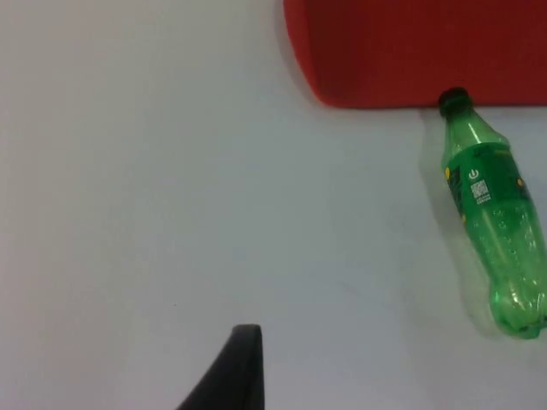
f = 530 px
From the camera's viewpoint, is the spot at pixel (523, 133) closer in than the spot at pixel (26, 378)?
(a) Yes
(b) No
(b) No
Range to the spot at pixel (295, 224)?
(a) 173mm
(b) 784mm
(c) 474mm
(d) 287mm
(c) 474mm
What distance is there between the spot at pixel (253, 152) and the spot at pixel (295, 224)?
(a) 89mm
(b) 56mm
(a) 89mm
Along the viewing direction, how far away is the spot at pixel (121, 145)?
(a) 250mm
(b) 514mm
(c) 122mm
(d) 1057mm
(b) 514mm
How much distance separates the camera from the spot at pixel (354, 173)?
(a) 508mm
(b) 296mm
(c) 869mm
(a) 508mm
